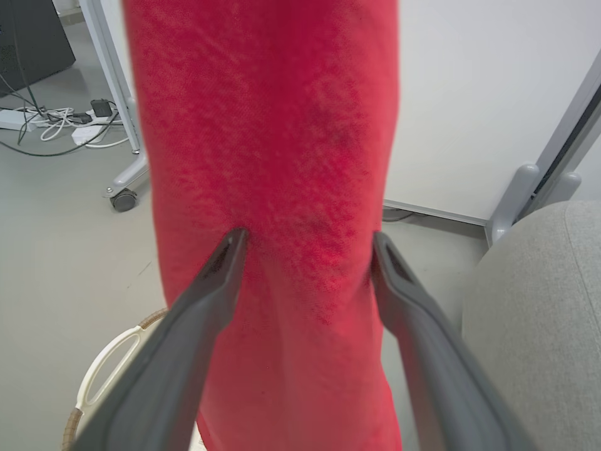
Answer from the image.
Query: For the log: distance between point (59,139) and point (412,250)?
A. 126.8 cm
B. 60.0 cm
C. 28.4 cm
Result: A. 126.8 cm
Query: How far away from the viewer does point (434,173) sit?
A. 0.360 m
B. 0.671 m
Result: B. 0.671 m
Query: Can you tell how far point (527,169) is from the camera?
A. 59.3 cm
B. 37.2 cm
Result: A. 59.3 cm
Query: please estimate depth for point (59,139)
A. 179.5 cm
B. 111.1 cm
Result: B. 111.1 cm
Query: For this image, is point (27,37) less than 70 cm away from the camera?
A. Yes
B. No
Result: B. No
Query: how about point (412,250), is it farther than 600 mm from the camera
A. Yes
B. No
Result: A. Yes
